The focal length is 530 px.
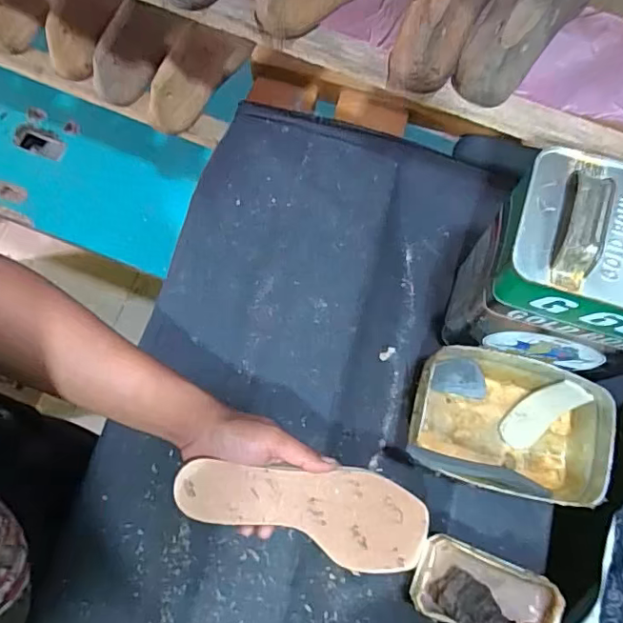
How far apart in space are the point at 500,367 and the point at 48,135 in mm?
856

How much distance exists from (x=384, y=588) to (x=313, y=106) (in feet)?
1.833

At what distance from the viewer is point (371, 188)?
62.8 cm

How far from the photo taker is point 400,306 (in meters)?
0.625

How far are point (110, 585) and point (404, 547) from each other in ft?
0.924

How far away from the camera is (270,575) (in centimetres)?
51.3

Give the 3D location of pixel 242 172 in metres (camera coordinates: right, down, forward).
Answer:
(-0.081, -0.164, 0.628)

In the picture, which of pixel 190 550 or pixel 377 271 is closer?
pixel 190 550

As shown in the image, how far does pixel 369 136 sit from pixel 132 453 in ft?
1.448

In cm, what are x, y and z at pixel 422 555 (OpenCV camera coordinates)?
(10.5, 23.2, 50.5)

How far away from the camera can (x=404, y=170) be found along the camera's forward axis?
0.633 metres

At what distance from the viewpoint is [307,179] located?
624mm

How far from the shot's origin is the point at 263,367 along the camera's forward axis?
0.572 meters

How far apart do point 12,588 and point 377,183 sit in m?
0.520

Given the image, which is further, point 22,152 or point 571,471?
point 22,152

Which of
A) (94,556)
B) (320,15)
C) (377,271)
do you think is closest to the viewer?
(320,15)

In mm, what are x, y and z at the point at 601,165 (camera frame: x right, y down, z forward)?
(206, -104, 377)

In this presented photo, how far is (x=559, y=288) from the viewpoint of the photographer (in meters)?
0.355

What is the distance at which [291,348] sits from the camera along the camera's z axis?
57.6cm

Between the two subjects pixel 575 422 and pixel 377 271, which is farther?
pixel 377 271

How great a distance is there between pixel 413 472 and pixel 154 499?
26.7 centimetres

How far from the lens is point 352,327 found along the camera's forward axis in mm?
589

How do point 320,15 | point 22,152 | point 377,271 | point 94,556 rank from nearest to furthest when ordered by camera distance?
point 320,15 < point 94,556 < point 377,271 < point 22,152
